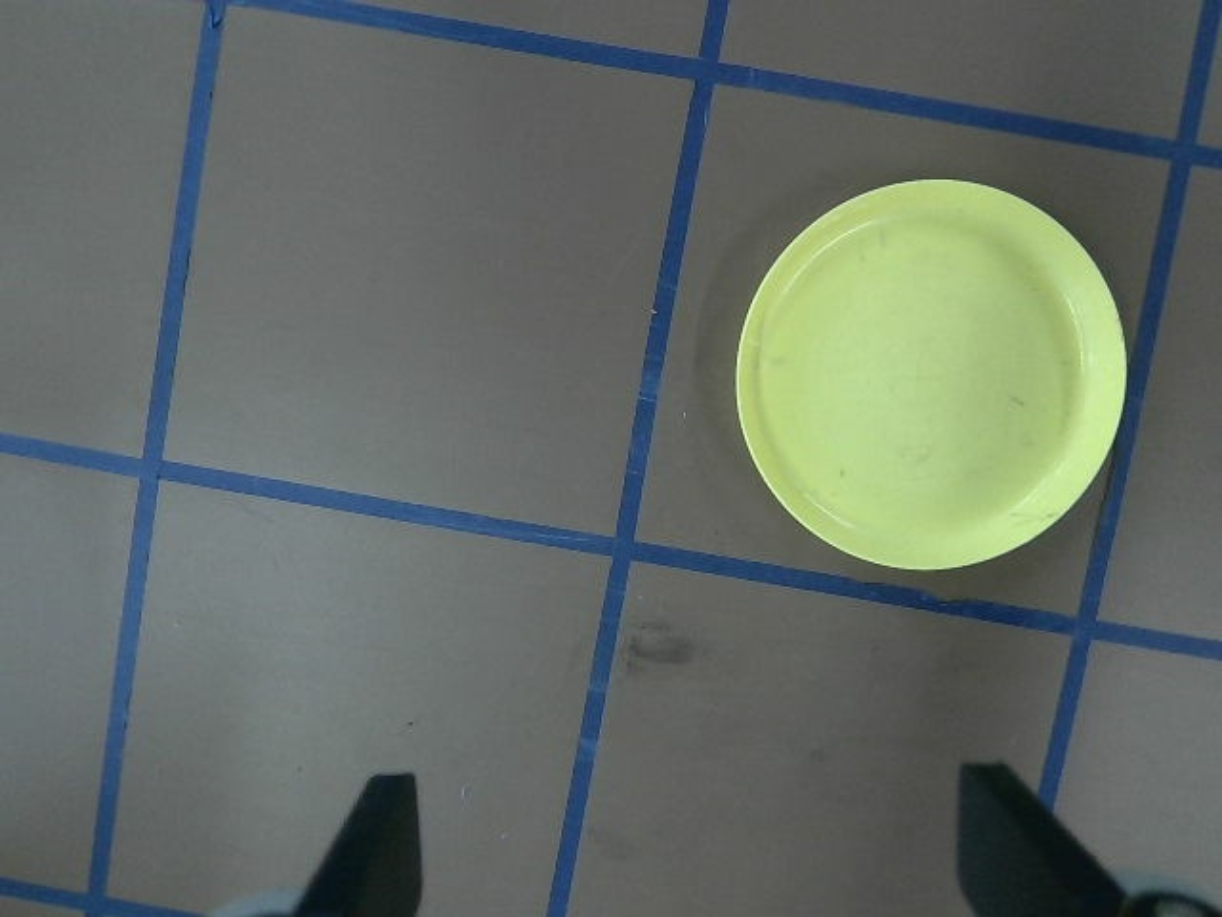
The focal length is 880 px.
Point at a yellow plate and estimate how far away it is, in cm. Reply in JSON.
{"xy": [928, 375], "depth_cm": 43.1}
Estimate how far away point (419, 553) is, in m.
0.446
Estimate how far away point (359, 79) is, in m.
0.426
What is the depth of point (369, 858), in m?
0.118
